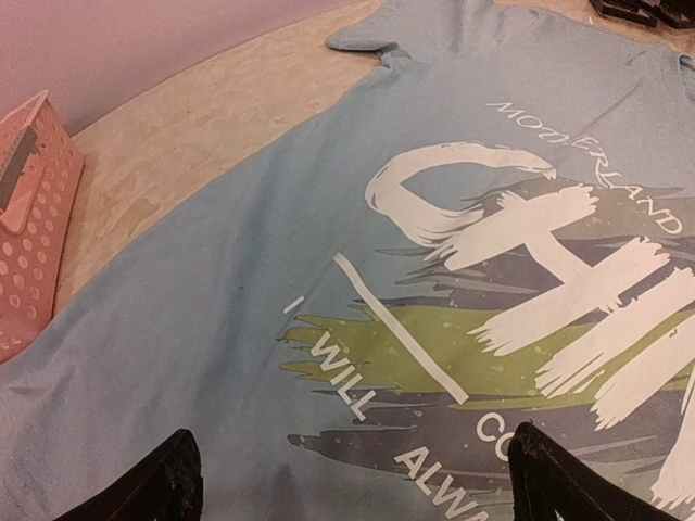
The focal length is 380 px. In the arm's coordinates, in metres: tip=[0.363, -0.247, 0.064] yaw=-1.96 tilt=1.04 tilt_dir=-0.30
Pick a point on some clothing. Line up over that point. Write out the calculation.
Clothing: pixel (476, 227)
Going straight down, the gripper lands at: (373, 460)
Offset right in the picture ≈ 0.057 m
Offset up in the picture ≈ 0.106 m
Picture right, in the arm's axes = (cos(yaw), sin(yaw)) = (cos(-1.96), sin(-1.96)) = (-0.379, -0.925)
Picture up, in the arm's axes = (-sin(yaw), cos(yaw)) = (0.925, -0.379)
Move = offset right · picture right + offset up · picture up = 0.057 · (-0.379, -0.925) + 0.106 · (0.925, -0.379) = (0.076, -0.093) m
Goal = tip + move = (0.363, -0.247) + (0.076, -0.093) = (0.439, -0.340) m
Length of the move = √(0.076² + (-0.093)²) = 0.120 m
Lined up already (within 0.02 m)? 0.120 ≥ 0.02, so no
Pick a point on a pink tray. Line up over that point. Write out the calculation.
Pink tray: pixel (41, 163)
Going straight down, the gripper lands at: (373, 460)
Offset right in the picture ≈ -0.235 m
Offset up in the picture ≈ 0.178 m
Picture right, in the arm's axes = (cos(yaw), sin(yaw)) = (cos(-1.96), sin(-1.96)) = (-0.379, -0.925)
Picture up, in the arm's axes = (-sin(yaw), cos(yaw)) = (0.925, -0.379)
Move = offset right · picture right + offset up · picture up = -0.235 · (-0.379, -0.925) + 0.178 · (0.925, -0.379) = (0.254, 0.150) m
Goal = tip + move = (0.363, -0.247) + (0.254, 0.150) = (0.617, -0.097) m
Length of the move = √(0.254² + 0.150²) = 0.295 m
Lined up already (within 0.02 m)? 0.295 ≥ 0.02, so no
